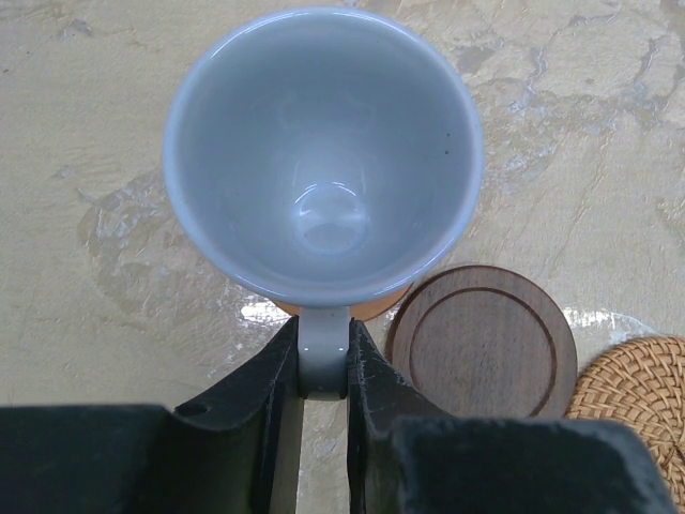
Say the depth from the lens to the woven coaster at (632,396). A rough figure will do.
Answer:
19 centimetres
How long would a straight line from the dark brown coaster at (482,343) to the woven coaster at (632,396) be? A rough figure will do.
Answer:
7 centimetres
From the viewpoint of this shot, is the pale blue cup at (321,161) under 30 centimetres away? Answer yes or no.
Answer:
yes
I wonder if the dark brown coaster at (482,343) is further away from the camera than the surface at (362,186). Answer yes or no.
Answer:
yes
